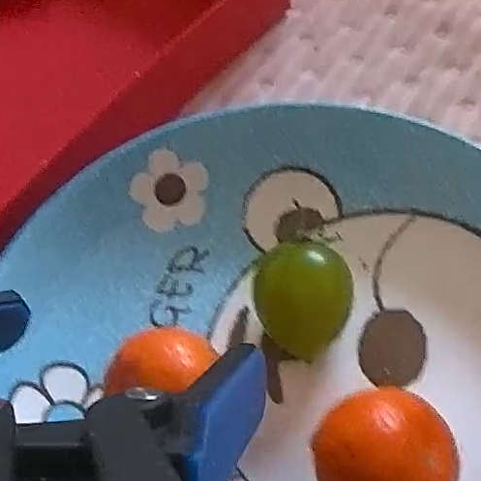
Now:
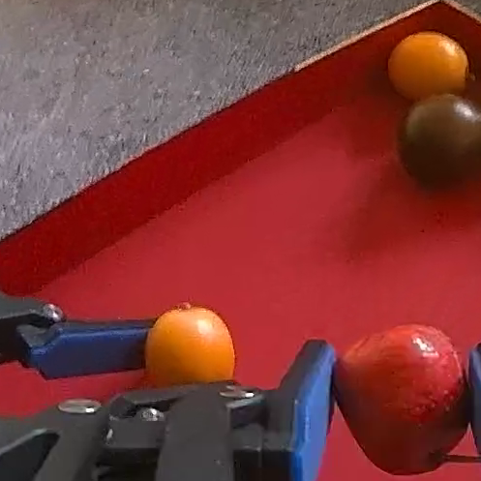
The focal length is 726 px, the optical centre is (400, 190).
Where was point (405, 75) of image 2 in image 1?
out of view
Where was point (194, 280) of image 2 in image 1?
out of view
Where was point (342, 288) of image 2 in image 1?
out of view
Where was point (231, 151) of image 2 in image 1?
out of view
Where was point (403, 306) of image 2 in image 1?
out of view
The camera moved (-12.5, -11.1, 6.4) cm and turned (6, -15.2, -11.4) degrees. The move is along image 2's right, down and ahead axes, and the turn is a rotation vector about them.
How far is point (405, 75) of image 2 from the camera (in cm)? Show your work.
Match in image 1: out of view, so can't triangulate
Depth ≈ 32.4 cm
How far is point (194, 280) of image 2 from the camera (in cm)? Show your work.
Match in image 1: out of view, so can't triangulate
Depth ≈ 27.7 cm
